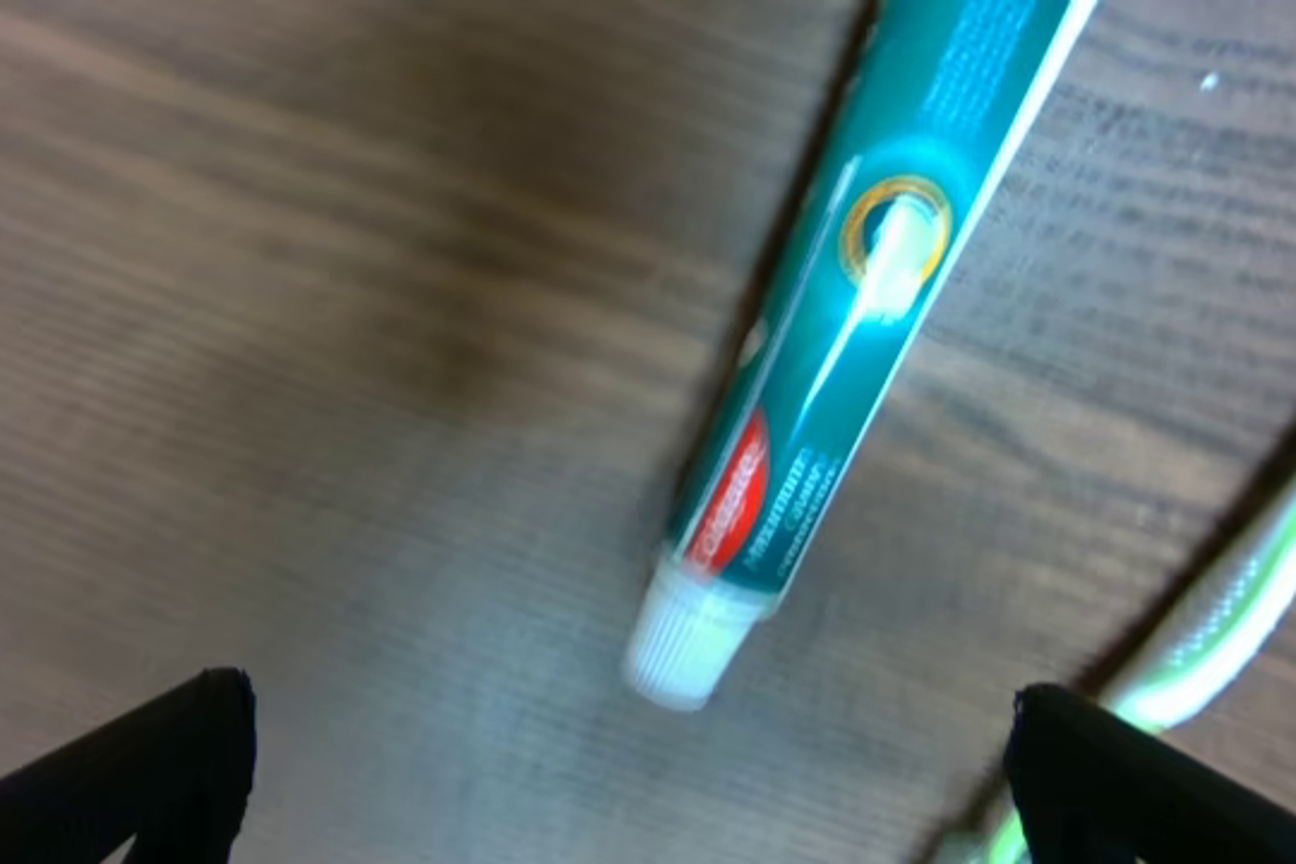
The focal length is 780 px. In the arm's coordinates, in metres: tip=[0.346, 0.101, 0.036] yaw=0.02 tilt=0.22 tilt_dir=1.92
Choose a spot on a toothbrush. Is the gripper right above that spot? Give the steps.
Toothbrush: at (1203, 644)
Going straight down, the gripper lands at: (648, 598)
Gap right in the picture ≈ 0.095 m
Gap up in the picture ≈ -0.010 m
Picture right, in the arm's axes = (cos(yaw), sin(yaw)) = (cos(0.02), sin(0.02)) = (1.000, 0.020)
Picture up, in the arm's axes = (-sin(yaw), cos(yaw)) = (-0.020, 1.000)
Move = gap right × picture right + gap up × picture up = 0.095 × (1.000, 0.020) + (-0.010) × (-0.020, 1.000) = (0.095, -0.008) m
Target = tip + move = (0.346, 0.101) + (0.095, -0.008) = (0.441, 0.093) m
Distance to move = √(0.095² + (-0.008)²) = 0.095 m
Lined up (within 0.02 m)? 0.095 ≥ 0.02, so no
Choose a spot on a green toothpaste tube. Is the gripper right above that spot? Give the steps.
Green toothpaste tube: at (958, 56)
Going straight down, the gripper lands at: (648, 598)
Gap right in the picture ≈ 0.040 m
Gap up in the picture ≈ 0.080 m
Picture right, in the arm's axes = (cos(yaw), sin(yaw)) = (cos(0.02), sin(0.02)) = (1.000, 0.020)
Picture up, in the arm's axes = (-sin(yaw), cos(yaw)) = (-0.020, 1.000)
Move = gap right × picture right + gap up × picture up = 0.040 × (1.000, 0.020) + 0.080 × (-0.020, 1.000) = (0.038, 0.081) m
Target = tip + move = (0.346, 0.101) + (0.038, 0.081) = (0.384, 0.182) m
Distance to move = √(0.038² + 0.081²) = 0.089 m
Lined up (within 0.02 m)? 0.089 ≥ 0.02, so no
